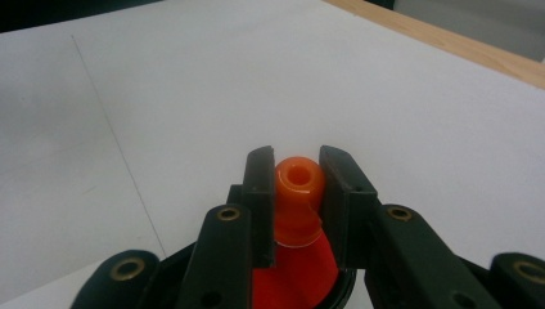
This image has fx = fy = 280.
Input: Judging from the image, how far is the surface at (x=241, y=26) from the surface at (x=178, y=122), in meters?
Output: 0.170
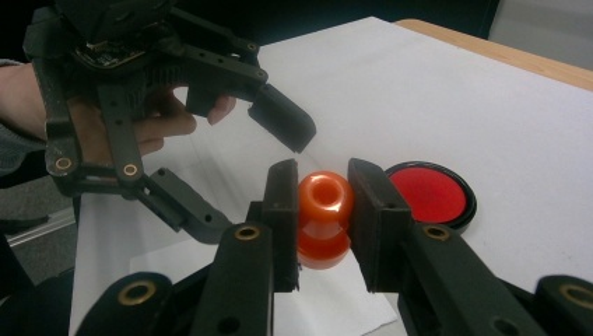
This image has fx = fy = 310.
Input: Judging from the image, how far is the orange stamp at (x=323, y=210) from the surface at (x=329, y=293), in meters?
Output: 0.114
